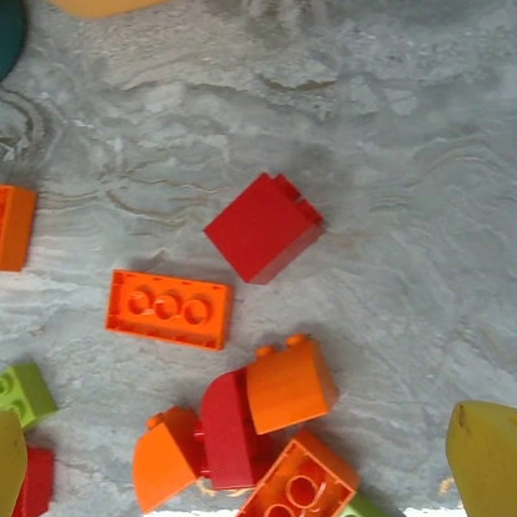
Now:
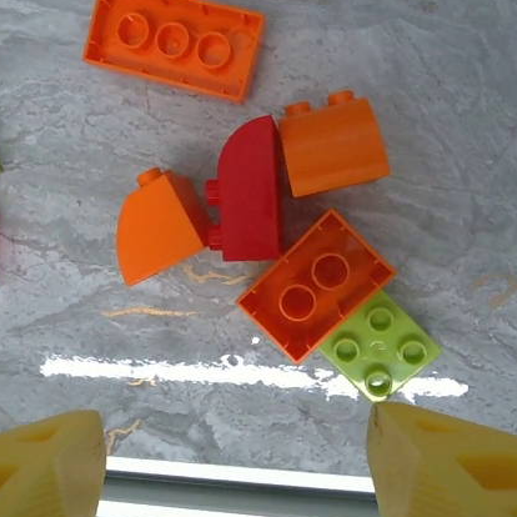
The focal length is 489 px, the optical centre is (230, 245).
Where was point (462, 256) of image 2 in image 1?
[425, 462]
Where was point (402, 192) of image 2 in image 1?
[362, 408]
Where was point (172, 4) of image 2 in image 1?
[163, 282]
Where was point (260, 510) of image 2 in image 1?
out of view
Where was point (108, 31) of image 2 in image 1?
[121, 305]
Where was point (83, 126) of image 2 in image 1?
[112, 371]
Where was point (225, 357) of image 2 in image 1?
out of view
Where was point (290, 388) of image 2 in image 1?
out of view
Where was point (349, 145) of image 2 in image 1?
[294, 390]
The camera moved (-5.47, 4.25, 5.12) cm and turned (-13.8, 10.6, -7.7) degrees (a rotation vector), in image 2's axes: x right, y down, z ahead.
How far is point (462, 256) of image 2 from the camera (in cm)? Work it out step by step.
In image 1: (425, 462)
Lens distortion: small
With the camera's turn undone = (425, 462) rotated by (13.8, -10.6, 7.7) degrees = (297, 341)
Shift in x = 297 − 462 = -165 px
Pixels from centre = 297 − 230 = 67 px
Depth = (focal length × move right − pixels from centre × move ahead) ÷ shift = (489 × (-5.47) − 67 × 5.12) ÷ (-165) = (-2674.83 − 343.04) ÷ (-165) = -3017.87 ÷ (-165) = 18.3 cm
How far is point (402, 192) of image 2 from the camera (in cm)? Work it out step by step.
In image 1: (362, 408)
Lens distortion: small
With the camera's turn undone = (362, 408) rotated by (13.8, -10.6, 7.7) degrees = (251, 291)
Shift in x = 251 − 402 = -151 px
Pixels from centre = 251 − 230 = 21 px
Depth = (focal length × move right − pixels from centre × move ahead) ÷ shift = (489 × (-5.47) − 21 × 5.12) ÷ (-151) = (-2674.83 − 107.52) ÷ (-151) = -2782.35 ÷ (-151) = 18.4 cm
